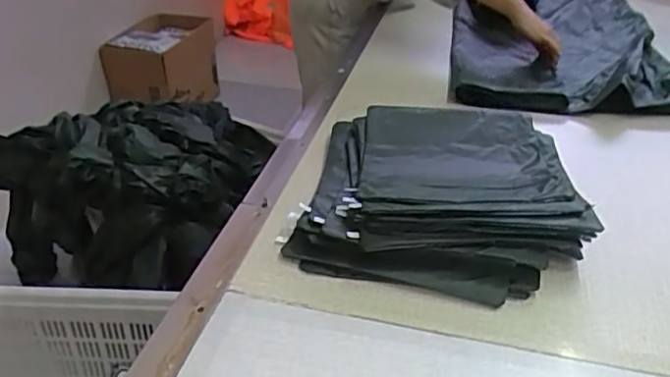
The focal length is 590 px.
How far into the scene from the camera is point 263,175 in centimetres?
87.1

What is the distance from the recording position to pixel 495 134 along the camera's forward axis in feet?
3.05

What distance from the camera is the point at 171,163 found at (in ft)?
4.49

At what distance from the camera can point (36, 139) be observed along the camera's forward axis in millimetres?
1382

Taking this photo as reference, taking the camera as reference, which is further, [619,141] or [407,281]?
[619,141]

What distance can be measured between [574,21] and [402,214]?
3.552ft

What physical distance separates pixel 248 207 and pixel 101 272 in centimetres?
77.0

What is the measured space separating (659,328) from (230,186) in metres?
0.97

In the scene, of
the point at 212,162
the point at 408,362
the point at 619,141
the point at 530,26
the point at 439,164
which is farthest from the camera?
the point at 212,162

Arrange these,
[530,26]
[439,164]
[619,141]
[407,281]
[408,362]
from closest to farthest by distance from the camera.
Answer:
[408,362] < [407,281] < [439,164] < [619,141] < [530,26]

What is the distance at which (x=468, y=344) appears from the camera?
0.62 metres

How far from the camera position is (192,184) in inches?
52.39

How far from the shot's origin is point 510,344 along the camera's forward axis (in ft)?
2.04

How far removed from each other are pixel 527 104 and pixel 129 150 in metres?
0.86

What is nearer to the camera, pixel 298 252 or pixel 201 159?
pixel 298 252

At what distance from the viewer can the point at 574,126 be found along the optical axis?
3.495ft

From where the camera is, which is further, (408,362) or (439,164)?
(439,164)

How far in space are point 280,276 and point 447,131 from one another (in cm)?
40.6

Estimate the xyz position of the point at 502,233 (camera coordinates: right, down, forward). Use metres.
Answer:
(0.199, 0.053, 0.702)

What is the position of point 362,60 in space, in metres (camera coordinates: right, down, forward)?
(0.060, -0.275, 1.268)

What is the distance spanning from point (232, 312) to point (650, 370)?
17.22 inches

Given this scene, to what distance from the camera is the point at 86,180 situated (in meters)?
1.34

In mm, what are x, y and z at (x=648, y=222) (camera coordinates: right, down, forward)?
(425, 46, 800)
